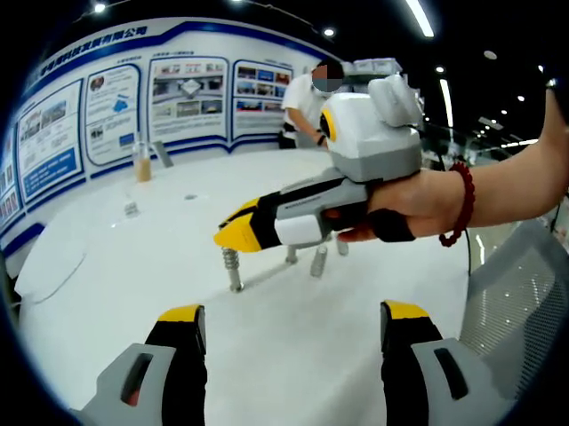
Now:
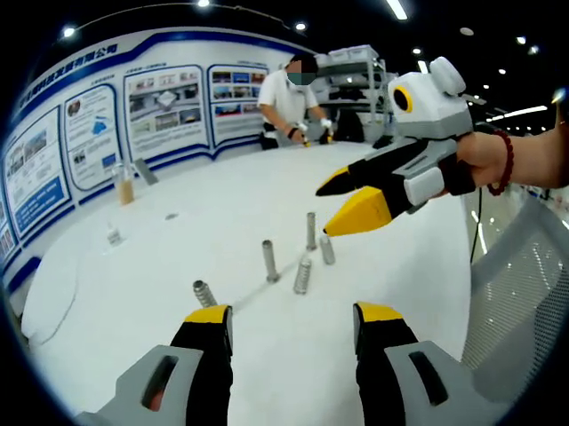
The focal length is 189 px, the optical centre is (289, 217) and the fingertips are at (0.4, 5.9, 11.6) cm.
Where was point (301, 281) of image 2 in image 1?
[318, 266]
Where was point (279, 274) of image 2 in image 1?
[297, 257]
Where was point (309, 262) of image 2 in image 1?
[326, 250]
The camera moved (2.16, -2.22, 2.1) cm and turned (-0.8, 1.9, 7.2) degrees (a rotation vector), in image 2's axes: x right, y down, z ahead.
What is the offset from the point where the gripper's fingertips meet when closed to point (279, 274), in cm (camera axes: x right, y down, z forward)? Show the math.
Same point in image 1: (297, 257)
Lens distortion: small
With the camera's turn undone = (297, 257) rotated by (0.8, -1.9, -7.2) degrees = (295, 253)
Parallax in y = 253 - 274 = -21 px
Pixels from centre = 253 - 217 = 36 px
Depth = (focal length · move down - pixels from centre · move ahead) / parallax = (189 · (-2.22) - 36 · 2.1) / (-21) = (-419.58 - 75.6) / (-21) = -495.18 / (-21) = 23.6 cm
Right of the camera ≈ -1.2 cm
Down from the camera ≈ 7.4 cm
Offset = (right, down, depth) - fingertips = (-1.2, 7.4, 23.6) - (0.4, 5.9, 11.6) = (-1.6, 1.5, 12.0) cm
Between the fingers? no
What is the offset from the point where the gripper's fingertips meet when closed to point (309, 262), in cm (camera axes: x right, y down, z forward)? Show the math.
Same point in image 1: (326, 250)
Lens distortion: small
With the camera's turn undone = (326, 250) rotated by (0.8, -1.9, -7.2) degrees = (323, 243)
Parallax in y = 243 - 262 = -19 px
Pixels from centre = 243 - 217 = 26 px
Depth = (focal length · move down - pixels from centre · move ahead) / parallax = (189 · (-2.22) - 26 · 2.1) / (-19) = (-419.58 - 54.6) / (-19) = -474.18 / (-19) = 25.0 cm
Right of the camera ≈ 2.8 cm
Down from the camera ≈ 6.1 cm
Offset = (right, down, depth) - fingertips = (2.8, 6.1, 25.0) - (0.4, 5.9, 11.6) = (2.4, 0.2, 13.4) cm
Between the fingers? no
